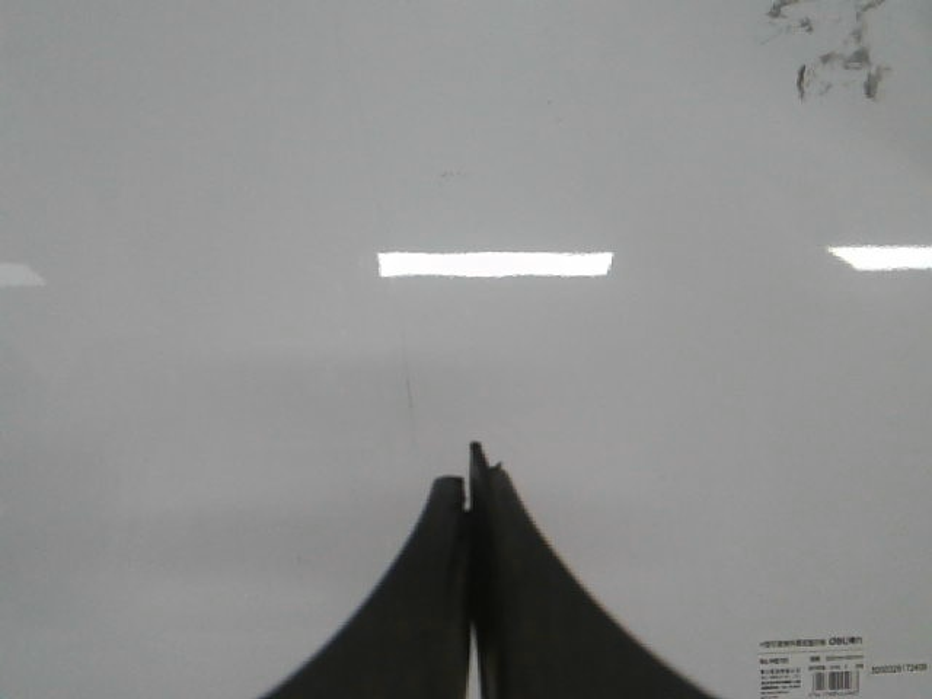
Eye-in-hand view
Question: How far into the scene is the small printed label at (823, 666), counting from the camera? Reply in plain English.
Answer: Relative to the camera, the small printed label at (823, 666) sits at a depth of 34.5 cm.

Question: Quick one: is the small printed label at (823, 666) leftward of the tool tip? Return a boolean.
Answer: False

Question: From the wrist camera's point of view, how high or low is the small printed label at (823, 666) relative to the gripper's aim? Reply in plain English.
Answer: In the tool frame, the up-or-down offset from the tool line to the small printed label at (823, 666) is 19.9 cm down.

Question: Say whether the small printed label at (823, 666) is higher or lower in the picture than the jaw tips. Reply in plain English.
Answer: The small printed label at (823, 666) is lower in the picture.

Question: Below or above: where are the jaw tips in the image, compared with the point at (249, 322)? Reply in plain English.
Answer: In the image, the jaw tips are below the point at (249, 322).

